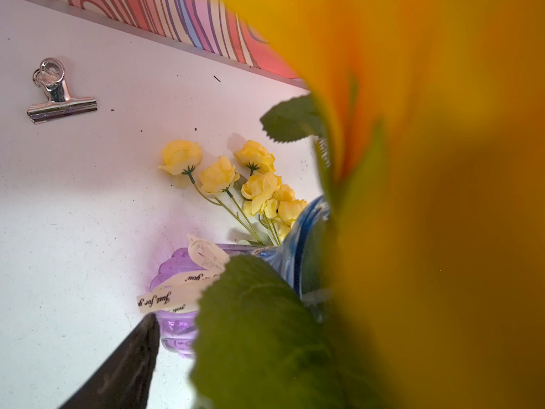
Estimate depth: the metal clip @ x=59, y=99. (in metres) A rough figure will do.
approximately 0.26 metres
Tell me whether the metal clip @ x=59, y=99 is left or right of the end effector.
left
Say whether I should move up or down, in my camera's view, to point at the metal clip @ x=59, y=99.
up
